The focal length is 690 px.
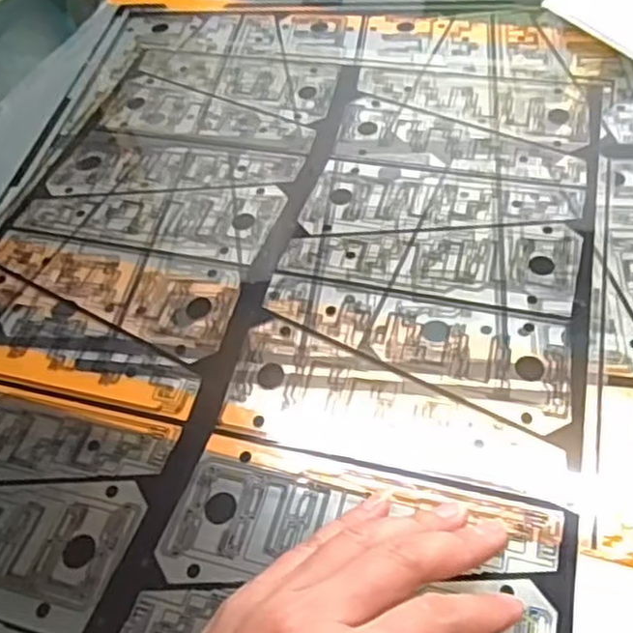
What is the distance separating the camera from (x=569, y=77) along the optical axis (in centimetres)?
46.1

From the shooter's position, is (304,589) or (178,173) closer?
(304,589)

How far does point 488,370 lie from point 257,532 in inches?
4.99

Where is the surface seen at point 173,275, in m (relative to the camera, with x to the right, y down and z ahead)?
(-0.078, -0.022, 0.378)

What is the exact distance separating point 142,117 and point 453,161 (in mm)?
215

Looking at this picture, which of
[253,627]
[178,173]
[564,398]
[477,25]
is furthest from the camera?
[477,25]

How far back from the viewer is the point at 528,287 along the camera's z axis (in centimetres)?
35.3

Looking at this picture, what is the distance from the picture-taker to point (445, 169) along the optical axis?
1.365ft

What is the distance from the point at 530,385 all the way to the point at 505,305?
4.7 cm

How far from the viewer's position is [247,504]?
296 millimetres

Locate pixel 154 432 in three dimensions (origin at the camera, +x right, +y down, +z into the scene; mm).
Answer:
(-74, 52, 320)

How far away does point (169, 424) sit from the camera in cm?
32.2

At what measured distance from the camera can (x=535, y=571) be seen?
0.881 ft

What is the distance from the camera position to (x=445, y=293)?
35.6 centimetres

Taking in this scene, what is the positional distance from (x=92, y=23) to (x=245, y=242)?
300 millimetres

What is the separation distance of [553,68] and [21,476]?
0.414 meters

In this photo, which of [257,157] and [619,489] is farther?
[257,157]

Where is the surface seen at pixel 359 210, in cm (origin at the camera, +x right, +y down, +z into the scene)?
(2.5, -6.2, 40.0)

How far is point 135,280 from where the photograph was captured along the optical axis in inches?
14.95

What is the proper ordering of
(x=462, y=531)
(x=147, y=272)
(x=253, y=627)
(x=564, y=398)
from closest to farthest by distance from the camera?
1. (x=253, y=627)
2. (x=462, y=531)
3. (x=564, y=398)
4. (x=147, y=272)

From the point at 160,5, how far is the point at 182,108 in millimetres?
162

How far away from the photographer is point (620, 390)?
0.311m

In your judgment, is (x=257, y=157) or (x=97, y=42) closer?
(x=257, y=157)
